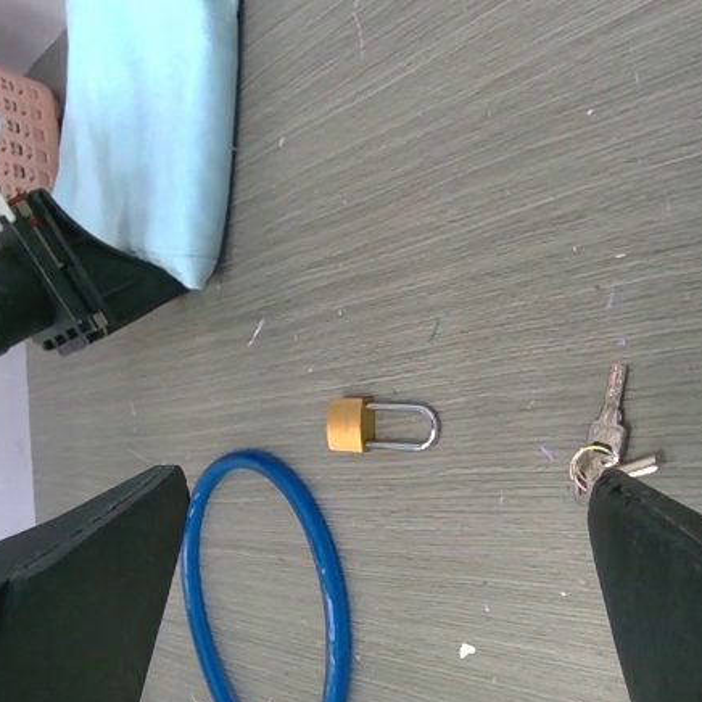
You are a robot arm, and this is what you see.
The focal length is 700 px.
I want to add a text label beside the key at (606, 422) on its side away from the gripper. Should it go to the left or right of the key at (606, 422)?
right

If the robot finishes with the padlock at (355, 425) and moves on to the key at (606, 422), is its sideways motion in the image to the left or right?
right

